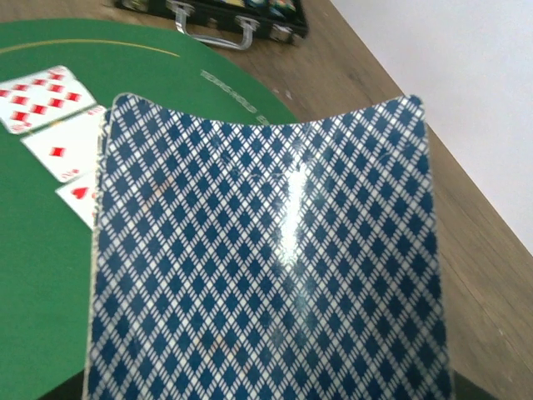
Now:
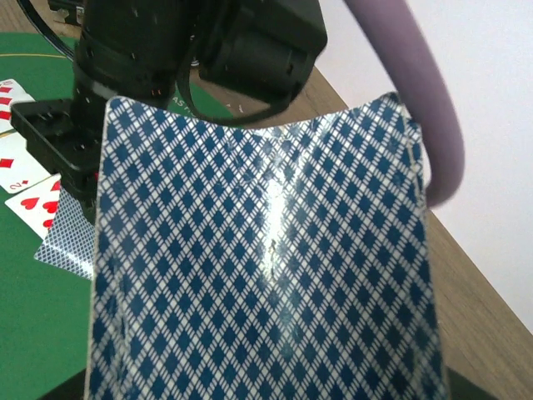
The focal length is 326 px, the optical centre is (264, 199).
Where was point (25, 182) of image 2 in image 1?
[75, 171]
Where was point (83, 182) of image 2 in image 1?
hidden
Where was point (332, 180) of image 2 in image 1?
moved
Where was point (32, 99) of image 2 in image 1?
[83, 86]
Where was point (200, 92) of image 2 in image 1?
[245, 77]
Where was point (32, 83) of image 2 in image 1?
[82, 70]
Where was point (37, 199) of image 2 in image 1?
[86, 189]
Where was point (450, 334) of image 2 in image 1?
[515, 347]
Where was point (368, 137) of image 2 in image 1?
moved
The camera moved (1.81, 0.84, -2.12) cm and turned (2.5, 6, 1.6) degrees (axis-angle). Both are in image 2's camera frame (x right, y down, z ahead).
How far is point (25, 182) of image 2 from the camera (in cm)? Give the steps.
In image 1: (75, 171)
Lens distortion: small
Without the rotation = (75, 171) rotated by (-2.5, -6, -1.6) degrees = (26, 190)
Shift in y = 190 - 182 = 8 px, too small to triangulate
Depth ≈ 31.4 cm
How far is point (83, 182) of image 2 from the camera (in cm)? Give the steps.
In image 1: hidden, so can't triangulate
Depth ≈ 18.8 cm
